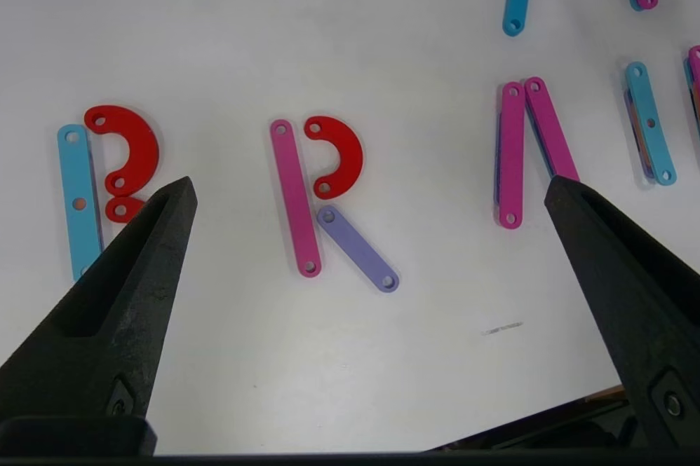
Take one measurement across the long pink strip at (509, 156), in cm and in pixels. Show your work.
Real span: about 13.1 cm
Edges: (508, 228), (512, 82)
Apparent span = sqrt((512 - 508)^2 + (228 - 82)^2) = 146 px
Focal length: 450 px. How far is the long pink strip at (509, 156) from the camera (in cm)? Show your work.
Distance from the camera = focal length * real span / apparent span = 450 * 13.1 / 146 = 40.4 cm
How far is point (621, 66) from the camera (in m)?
0.43
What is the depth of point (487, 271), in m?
0.38
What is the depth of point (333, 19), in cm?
39.3
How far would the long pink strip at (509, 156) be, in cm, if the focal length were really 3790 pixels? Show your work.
Distance from the camera = focal length * real span / apparent span = 3790 * 13.1 / 146 = 340.1 cm
